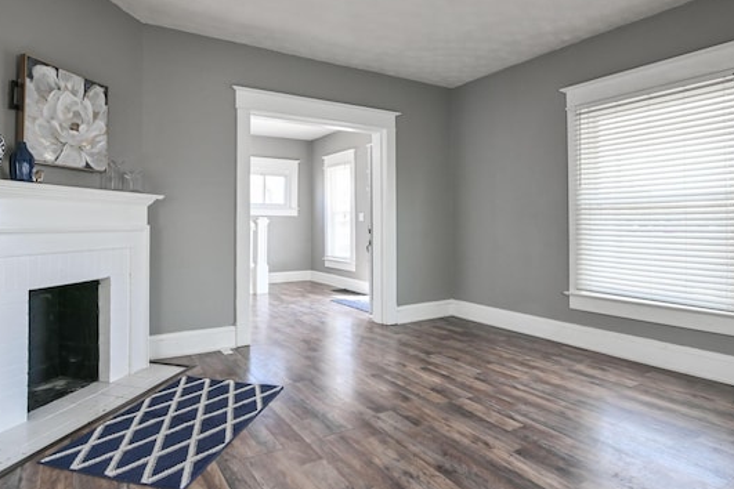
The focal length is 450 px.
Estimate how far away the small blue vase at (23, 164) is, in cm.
242.0
